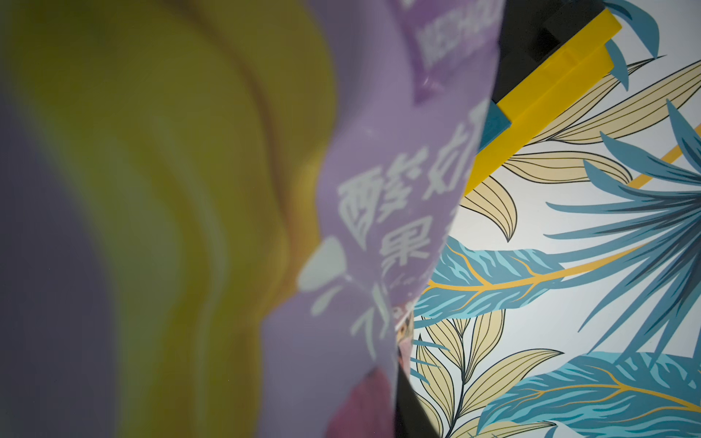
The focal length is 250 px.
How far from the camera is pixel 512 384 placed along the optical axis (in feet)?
1.791

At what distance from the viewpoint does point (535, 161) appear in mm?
460

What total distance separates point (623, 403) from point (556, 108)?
0.594m

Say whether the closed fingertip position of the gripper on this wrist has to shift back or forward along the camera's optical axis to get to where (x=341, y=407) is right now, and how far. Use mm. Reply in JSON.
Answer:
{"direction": "back", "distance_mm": 51}

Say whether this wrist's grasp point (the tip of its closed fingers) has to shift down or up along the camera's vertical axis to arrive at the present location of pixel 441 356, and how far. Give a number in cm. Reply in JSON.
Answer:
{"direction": "down", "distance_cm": 26.7}

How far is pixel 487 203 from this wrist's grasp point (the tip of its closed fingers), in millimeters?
505

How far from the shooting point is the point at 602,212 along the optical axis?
0.439m

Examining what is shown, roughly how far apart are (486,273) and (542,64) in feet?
1.290

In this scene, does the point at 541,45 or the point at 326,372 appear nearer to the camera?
the point at 326,372

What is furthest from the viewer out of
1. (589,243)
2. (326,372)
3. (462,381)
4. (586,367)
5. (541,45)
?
(462,381)

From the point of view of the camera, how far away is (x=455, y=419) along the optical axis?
0.607m

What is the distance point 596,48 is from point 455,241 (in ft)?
1.178

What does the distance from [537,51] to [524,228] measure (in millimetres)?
337

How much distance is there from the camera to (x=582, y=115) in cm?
42.5

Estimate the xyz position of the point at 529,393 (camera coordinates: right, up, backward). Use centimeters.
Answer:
(40.5, -36.4, -53.8)

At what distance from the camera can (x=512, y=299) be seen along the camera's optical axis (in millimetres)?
516

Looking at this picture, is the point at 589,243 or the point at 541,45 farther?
the point at 589,243

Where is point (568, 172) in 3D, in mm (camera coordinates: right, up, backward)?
(407, 72, -446)

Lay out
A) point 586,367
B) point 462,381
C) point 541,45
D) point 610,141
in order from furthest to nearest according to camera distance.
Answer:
1. point 462,381
2. point 586,367
3. point 610,141
4. point 541,45

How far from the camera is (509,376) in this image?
546 millimetres

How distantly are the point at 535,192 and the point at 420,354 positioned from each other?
1.405ft

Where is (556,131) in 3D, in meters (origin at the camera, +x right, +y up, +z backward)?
(0.382, 0.140, -0.441)

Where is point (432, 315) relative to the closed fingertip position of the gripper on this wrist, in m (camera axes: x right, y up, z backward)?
(0.209, -0.172, -0.488)

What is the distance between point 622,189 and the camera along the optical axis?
0.424 m

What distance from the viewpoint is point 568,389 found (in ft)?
1.669

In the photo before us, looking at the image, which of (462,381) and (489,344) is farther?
(462,381)

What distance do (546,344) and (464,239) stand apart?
0.258 m
